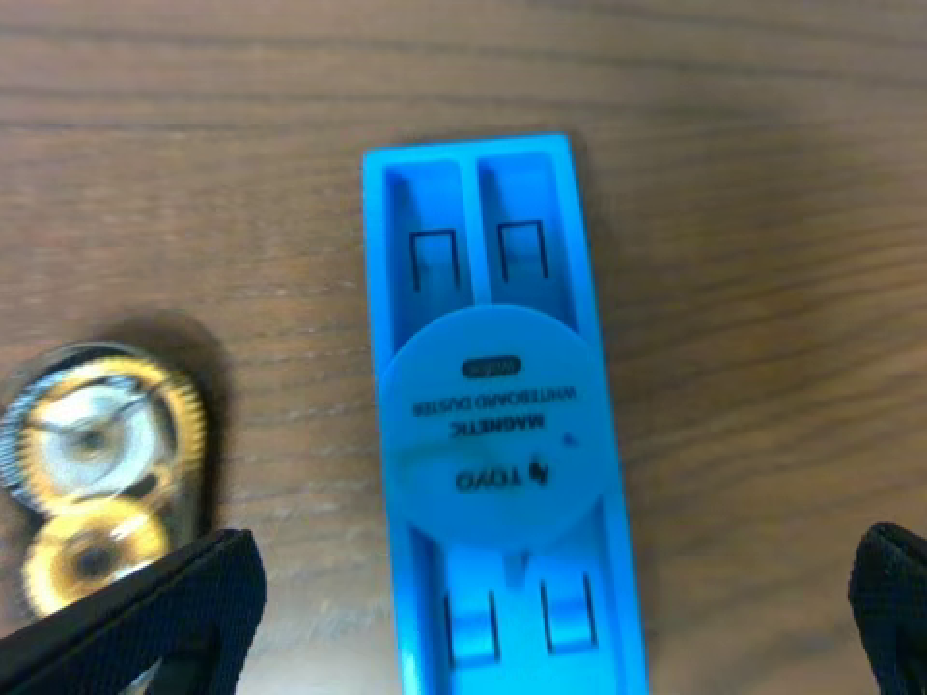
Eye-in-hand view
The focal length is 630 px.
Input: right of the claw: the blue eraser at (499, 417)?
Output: nope
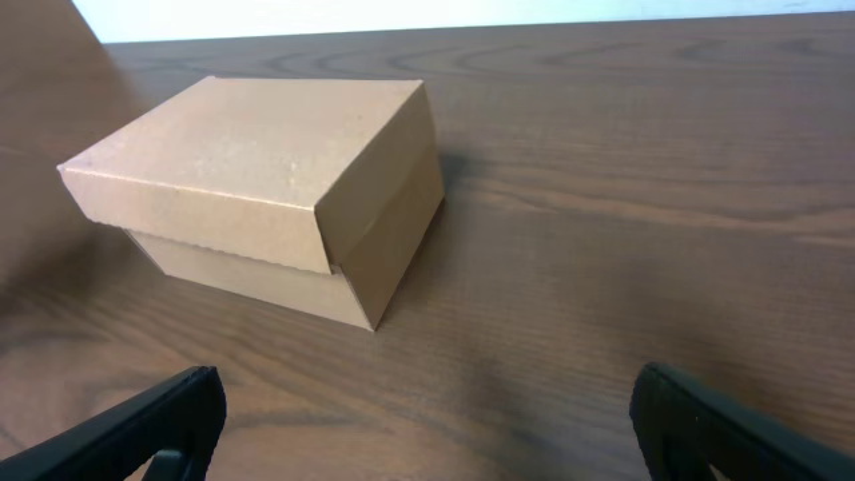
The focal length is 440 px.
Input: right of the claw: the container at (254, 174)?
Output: nope
